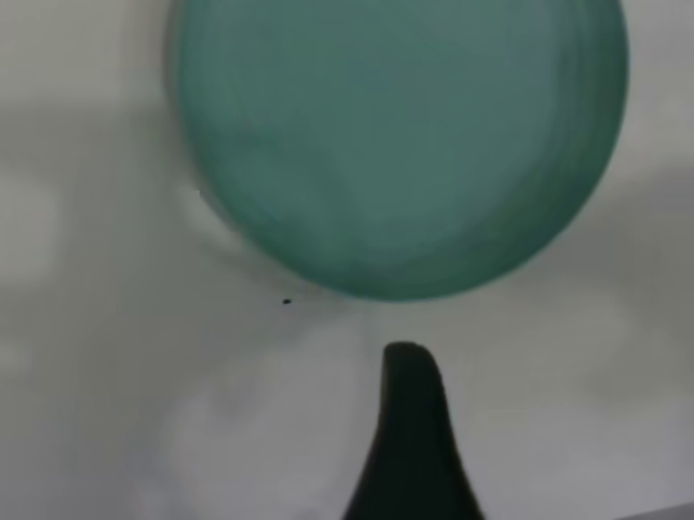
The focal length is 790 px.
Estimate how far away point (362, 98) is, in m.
0.352
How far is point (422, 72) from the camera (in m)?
0.357
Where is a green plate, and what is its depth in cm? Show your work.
Location: (401, 72)
Opposite edges: (177, 101), (623, 101)
Apparent size = 623 - 177 = 446 px
Physical size ~ 20.8 cm
Depth = focal length * physical size / apparent size = 790 * 20.8 / 446 = 36.8 cm
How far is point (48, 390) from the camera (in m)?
0.337
